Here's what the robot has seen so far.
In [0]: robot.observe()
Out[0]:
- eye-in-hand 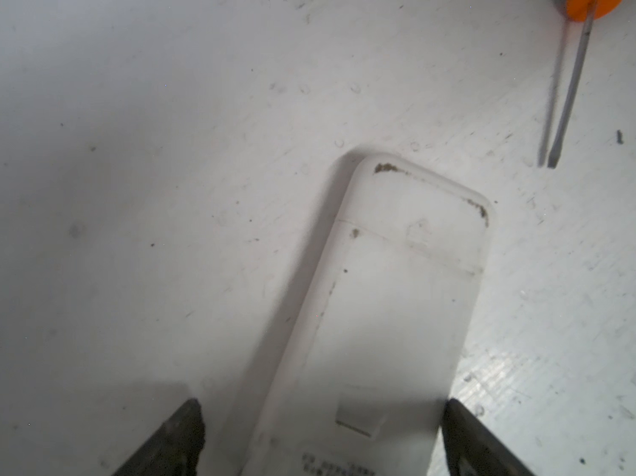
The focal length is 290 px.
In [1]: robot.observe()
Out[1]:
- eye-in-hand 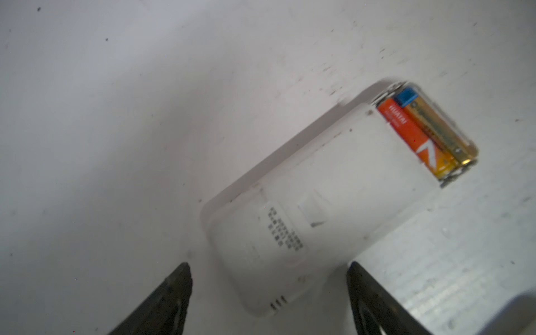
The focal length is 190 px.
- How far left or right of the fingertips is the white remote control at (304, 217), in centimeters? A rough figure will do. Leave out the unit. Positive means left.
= -2
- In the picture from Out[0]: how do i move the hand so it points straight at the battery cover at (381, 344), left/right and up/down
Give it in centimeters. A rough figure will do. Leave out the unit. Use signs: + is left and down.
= (-2, -2)
